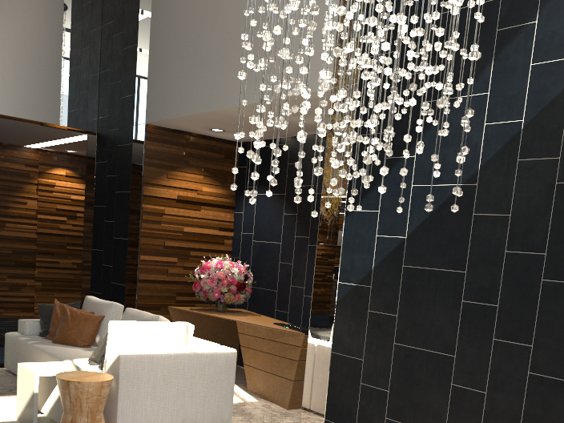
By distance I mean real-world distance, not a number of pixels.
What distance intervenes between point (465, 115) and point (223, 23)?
402 cm

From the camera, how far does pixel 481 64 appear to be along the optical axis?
4.65 m

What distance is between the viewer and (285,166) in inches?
326

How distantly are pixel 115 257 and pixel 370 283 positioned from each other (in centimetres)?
449

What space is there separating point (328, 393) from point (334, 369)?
21 cm

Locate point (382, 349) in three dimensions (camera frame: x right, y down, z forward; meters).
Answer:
(0.74, 1.00, 4.99)

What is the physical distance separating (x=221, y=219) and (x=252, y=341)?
2.28m

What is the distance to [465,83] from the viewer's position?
472 centimetres

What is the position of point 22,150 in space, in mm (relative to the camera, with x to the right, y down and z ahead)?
(-4191, -945, 11714)

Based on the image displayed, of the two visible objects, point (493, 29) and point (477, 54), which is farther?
point (493, 29)

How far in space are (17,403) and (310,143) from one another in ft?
13.9

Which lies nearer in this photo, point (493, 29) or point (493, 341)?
point (493, 341)

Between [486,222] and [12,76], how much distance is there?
6452 mm

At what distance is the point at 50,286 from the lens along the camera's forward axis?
11.9 metres

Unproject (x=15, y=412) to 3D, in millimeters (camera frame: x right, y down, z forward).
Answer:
(-2195, 1626, 5496)

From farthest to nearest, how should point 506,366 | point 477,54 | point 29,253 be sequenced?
point 29,253
point 506,366
point 477,54

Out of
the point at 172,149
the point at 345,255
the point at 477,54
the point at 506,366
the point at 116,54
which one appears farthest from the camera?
the point at 116,54

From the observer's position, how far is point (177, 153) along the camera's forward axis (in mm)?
8550

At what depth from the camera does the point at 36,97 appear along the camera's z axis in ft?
29.3

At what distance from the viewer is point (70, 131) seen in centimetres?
957

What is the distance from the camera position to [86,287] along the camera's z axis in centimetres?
939

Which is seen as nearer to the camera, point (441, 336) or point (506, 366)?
point (506, 366)

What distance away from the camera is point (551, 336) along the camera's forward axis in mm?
3958
